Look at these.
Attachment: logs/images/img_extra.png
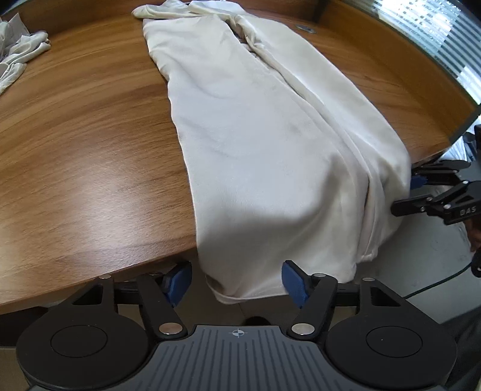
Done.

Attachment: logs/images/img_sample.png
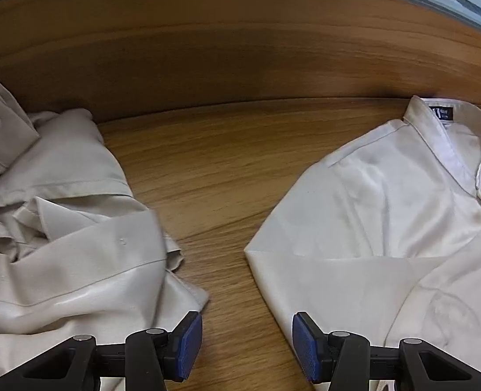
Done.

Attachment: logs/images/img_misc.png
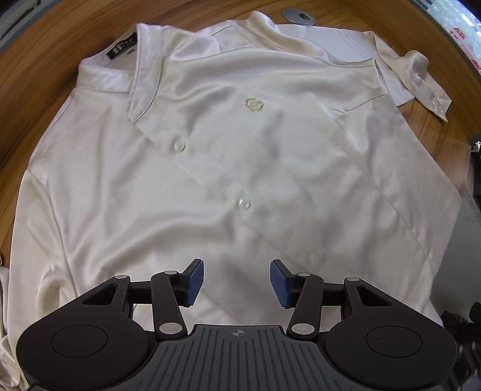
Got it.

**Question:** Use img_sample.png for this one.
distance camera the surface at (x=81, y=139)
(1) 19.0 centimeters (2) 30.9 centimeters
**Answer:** 1

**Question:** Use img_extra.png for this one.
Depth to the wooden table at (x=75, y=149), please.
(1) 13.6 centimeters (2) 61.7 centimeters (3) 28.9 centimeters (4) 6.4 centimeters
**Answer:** 1

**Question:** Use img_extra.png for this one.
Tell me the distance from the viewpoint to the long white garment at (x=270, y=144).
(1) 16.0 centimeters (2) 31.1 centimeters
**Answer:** 1

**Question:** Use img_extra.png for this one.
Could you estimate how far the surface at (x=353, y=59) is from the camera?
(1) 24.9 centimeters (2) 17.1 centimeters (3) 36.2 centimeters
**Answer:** 3

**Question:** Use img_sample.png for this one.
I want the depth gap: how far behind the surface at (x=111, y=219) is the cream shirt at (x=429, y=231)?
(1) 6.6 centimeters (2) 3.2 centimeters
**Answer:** 1

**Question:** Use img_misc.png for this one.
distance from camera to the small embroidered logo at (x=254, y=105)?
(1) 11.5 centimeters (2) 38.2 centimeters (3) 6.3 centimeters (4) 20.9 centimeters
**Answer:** 4

